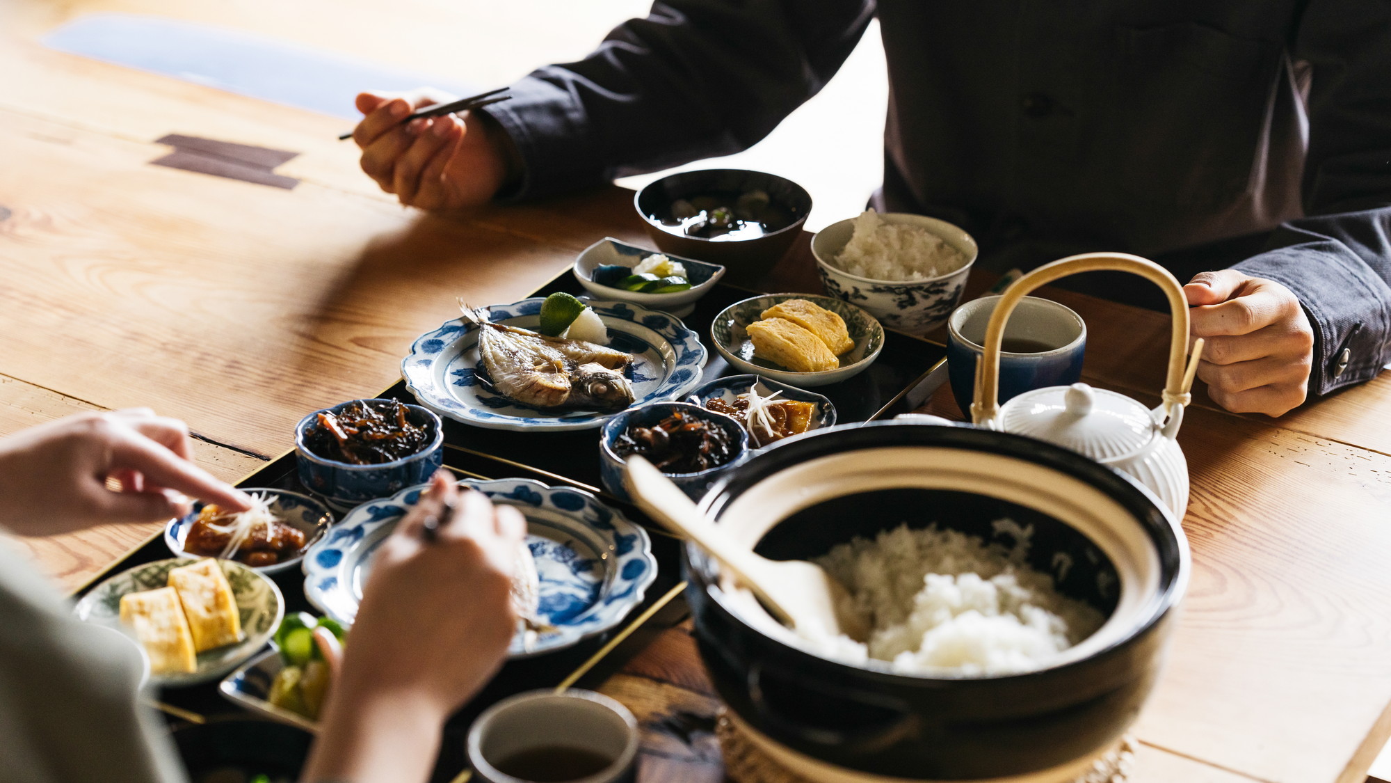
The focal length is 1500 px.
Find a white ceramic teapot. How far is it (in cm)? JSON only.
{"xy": [1099, 407], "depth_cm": 85.7}
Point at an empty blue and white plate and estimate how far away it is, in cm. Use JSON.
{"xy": [558, 543], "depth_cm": 88.3}
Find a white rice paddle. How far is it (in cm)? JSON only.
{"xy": [748, 568], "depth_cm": 71.3}
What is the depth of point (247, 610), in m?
0.81
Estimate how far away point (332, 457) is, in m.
0.93
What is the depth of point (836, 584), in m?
0.77
